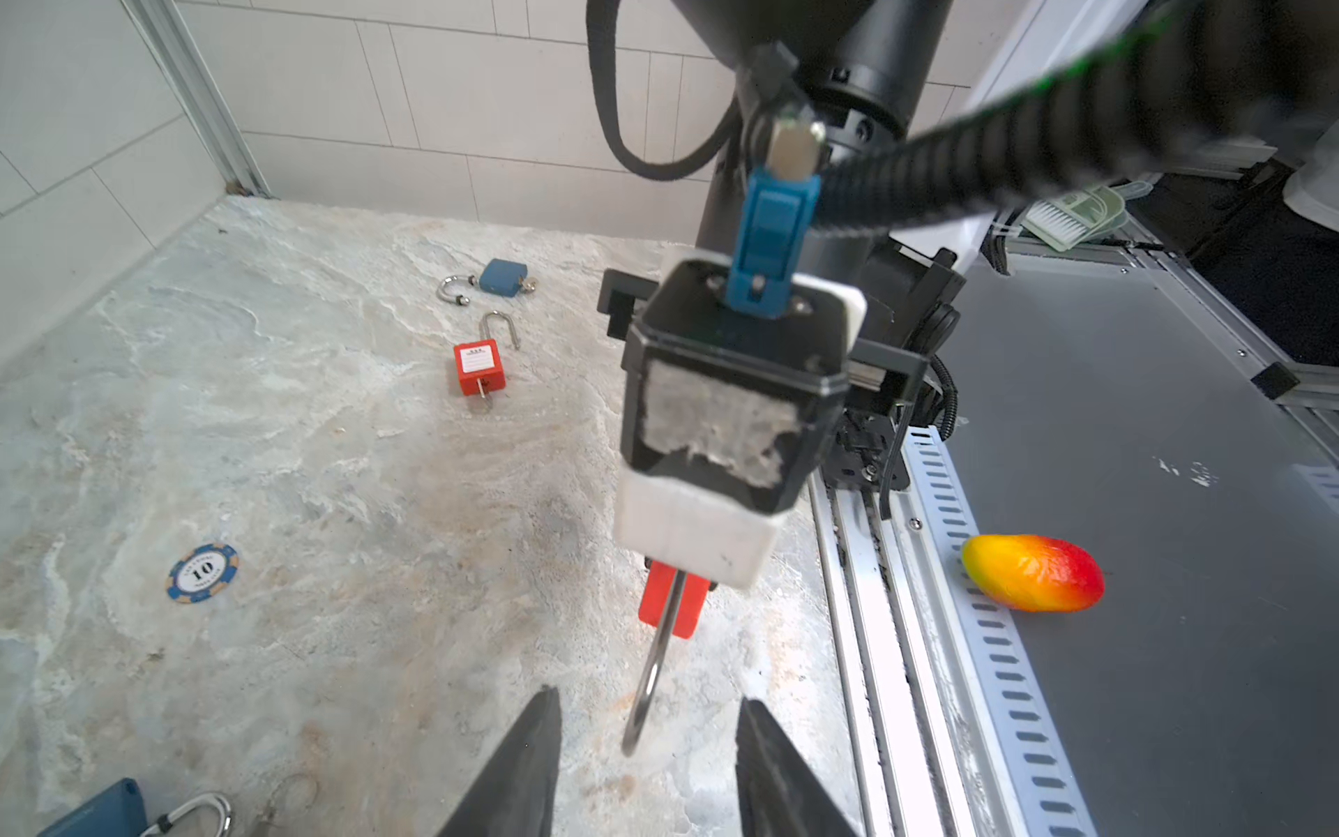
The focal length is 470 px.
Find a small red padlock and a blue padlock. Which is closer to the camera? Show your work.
Small red padlock: pixel (481, 373), depth ~ 42.0 cm
Blue padlock: pixel (504, 280), depth ~ 51.9 cm
Compare the depths: 42.0 < 51.9
Answer: small red padlock
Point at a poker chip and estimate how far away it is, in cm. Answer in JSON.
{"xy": [202, 573], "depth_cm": 31.8}
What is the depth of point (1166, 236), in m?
0.70
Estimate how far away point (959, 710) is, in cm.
29.7
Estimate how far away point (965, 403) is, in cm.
46.1
